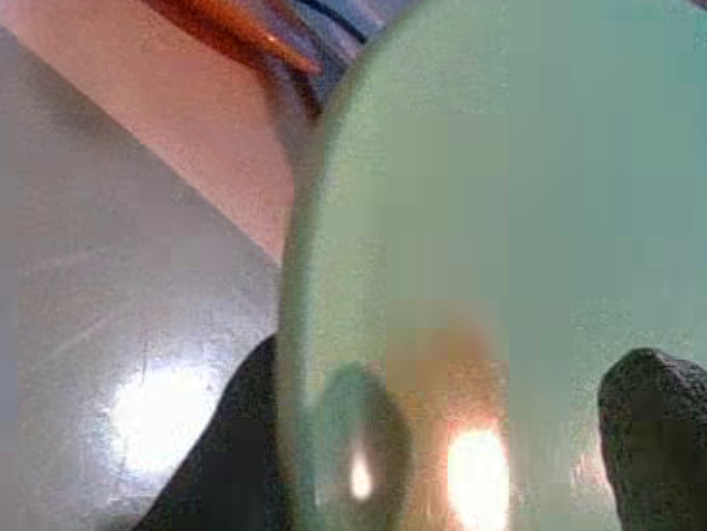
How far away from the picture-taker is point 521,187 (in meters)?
0.13

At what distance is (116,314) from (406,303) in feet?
0.25

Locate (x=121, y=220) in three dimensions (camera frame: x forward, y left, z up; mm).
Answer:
(187, 54, 10)

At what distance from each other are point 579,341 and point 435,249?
1.55 inches

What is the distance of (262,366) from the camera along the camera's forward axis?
80mm

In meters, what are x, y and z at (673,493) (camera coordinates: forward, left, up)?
(0.076, -0.032, -0.023)

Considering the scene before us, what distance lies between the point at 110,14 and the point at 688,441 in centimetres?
23.5

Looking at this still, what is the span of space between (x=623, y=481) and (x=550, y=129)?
0.07 m

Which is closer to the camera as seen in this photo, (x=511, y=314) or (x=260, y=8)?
(x=511, y=314)

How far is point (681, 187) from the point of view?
16.3cm

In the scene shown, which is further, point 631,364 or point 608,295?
point 608,295

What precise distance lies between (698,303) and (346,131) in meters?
0.10

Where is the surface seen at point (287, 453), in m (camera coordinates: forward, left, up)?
(0.072, 0.006, -0.018)

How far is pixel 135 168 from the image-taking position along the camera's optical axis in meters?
0.21

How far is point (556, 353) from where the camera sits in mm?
133

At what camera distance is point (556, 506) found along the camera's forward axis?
0.406 feet

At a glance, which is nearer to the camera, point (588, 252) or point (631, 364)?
point (631, 364)

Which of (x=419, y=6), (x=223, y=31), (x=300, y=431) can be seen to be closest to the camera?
(x=300, y=431)

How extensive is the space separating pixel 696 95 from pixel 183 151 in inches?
5.58

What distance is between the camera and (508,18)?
13.0cm

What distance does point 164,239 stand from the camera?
0.20 meters

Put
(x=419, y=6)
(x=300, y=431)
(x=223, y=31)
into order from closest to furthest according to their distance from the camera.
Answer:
(x=300, y=431) < (x=419, y=6) < (x=223, y=31)

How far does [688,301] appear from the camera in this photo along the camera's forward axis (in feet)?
0.53
